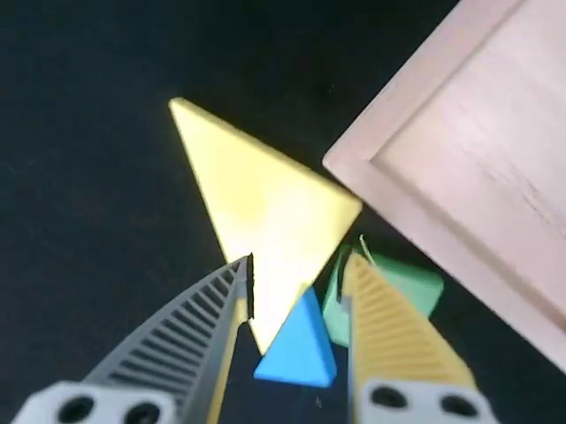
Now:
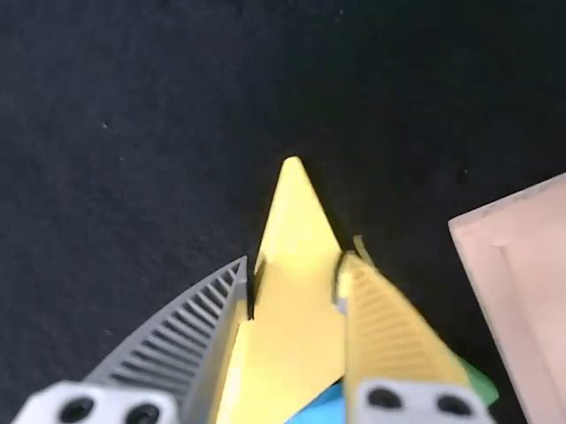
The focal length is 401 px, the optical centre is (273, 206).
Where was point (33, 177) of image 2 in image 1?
out of view
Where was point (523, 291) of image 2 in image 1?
[411, 193]
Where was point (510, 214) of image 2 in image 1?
[366, 127]
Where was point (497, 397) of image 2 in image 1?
[443, 299]
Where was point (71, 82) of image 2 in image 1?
out of view
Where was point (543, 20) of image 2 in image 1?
out of view
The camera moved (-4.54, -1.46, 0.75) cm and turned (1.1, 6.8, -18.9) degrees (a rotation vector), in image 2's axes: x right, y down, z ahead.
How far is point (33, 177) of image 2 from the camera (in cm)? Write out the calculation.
In image 1: out of view, so can't triangulate
Estimated depth ~ 12.3 cm
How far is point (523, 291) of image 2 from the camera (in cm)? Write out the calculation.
In image 1: (411, 193)
Lens distortion: small
With the camera's turn undone = (411, 193) rotated by (-1.1, -6.8, 18.9) degrees = (356, 237)
Disparity in x = 356 - 523 = -167 px
Pixels from centre = 356 - 273 = 83 px
Depth = (focal length * move right - pixels from centre * move ahead) / disparity = (401 * (-4.54) - 83 * 0.75) / (-167) = (-1820.54 - 62.25) / (-167) = -1882.79 / (-167) = 11.3 cm
